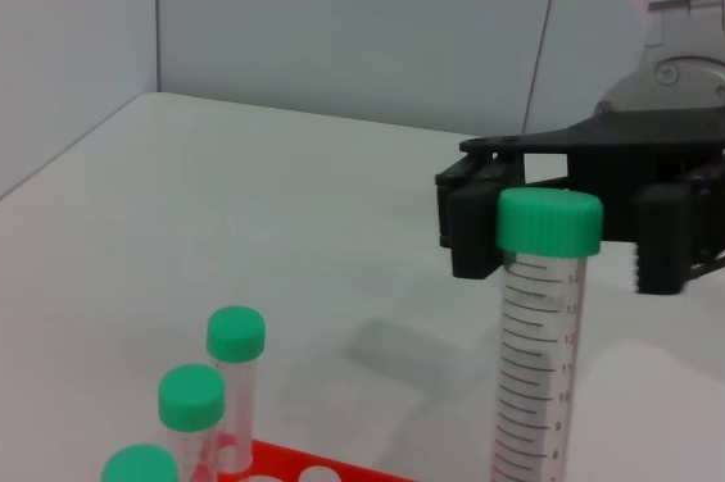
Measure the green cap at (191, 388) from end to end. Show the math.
True size ≈ 2.1 cm
Opposite edges: (191, 364), (191, 431)
Size in pixels = 431 - 364 = 67 px
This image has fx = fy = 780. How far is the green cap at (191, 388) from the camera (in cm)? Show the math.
Depth = focal length * true size / size in pixels = 780 * 2.1 / 67 = 24.4 cm
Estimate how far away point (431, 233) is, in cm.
59.0
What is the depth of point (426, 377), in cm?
44.1
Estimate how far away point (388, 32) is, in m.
0.75
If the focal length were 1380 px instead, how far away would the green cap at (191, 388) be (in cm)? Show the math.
Depth = focal length * true size / size in pixels = 1380 * 2.1 / 67 = 43.3 cm
